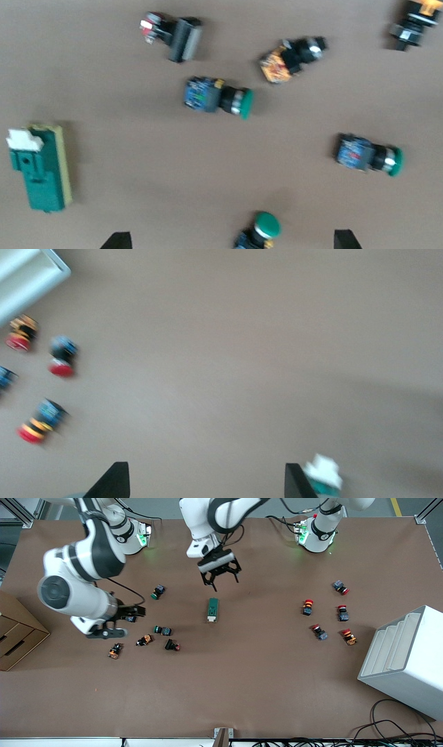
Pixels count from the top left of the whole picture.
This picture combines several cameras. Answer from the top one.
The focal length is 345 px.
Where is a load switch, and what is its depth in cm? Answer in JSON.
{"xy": [36, 167], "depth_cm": 43.1}
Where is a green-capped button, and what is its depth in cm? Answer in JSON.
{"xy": [257, 238], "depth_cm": 47.6}
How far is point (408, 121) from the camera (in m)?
0.431
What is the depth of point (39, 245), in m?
0.533
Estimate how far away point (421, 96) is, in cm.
41.8
